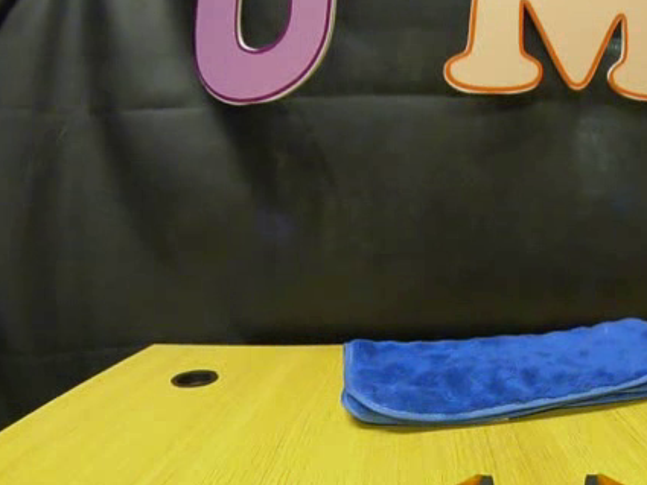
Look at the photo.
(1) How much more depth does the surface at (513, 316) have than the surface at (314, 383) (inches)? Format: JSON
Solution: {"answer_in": 3.0}
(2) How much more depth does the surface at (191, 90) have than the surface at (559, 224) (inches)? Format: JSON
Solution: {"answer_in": 3.6}
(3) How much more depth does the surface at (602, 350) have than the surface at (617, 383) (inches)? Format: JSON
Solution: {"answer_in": 2.6}
